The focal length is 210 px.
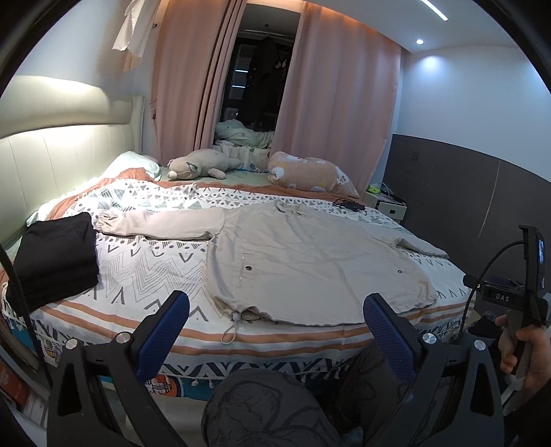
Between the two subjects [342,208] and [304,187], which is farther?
[304,187]

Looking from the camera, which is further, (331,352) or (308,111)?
(308,111)

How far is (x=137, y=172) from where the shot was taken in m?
1.032

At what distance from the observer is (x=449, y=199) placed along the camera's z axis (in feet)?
4.292

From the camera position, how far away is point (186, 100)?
1.418m

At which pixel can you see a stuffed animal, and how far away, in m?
(200, 165), 1.304 m

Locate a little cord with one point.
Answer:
(231, 327)

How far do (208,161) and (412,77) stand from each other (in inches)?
90.25

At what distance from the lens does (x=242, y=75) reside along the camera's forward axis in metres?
2.025

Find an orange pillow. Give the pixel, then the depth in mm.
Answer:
[310,172], 1357 mm

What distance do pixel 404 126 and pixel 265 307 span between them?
2.354 metres

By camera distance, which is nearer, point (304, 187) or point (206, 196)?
point (206, 196)

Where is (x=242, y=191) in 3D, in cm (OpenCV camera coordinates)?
(-16.0, -21.3, 106.6)

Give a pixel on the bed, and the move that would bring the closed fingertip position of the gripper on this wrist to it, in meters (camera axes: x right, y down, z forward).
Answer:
(148, 265), offset (-0.284, 0.038, 0.288)

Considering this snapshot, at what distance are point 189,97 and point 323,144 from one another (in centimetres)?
124.3

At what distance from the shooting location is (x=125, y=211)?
685 mm

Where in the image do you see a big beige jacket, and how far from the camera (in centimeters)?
(310, 261), 55.7 centimeters

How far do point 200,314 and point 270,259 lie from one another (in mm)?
246

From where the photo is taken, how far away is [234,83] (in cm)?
206.9

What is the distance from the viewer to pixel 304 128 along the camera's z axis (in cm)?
167.3

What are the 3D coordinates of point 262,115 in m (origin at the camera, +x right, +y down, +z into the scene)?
(-0.136, -1.411, 2.262)

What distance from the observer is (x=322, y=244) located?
0.671 meters
